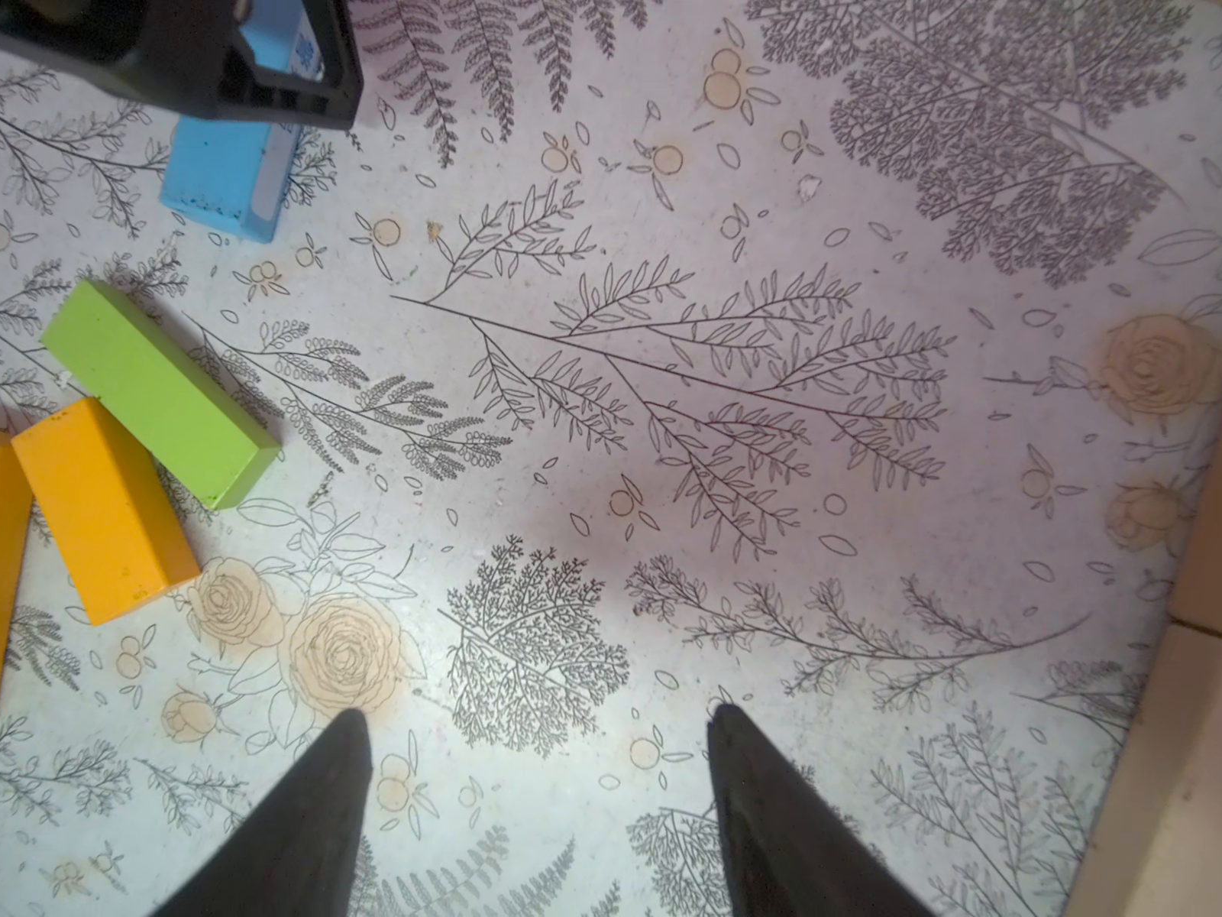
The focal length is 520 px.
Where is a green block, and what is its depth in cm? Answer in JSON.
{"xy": [125, 361], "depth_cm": 15.6}
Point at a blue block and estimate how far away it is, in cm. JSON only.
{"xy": [227, 173], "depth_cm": 15.0}
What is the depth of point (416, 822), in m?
0.166
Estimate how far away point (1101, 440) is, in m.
0.146
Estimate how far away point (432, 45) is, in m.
0.160
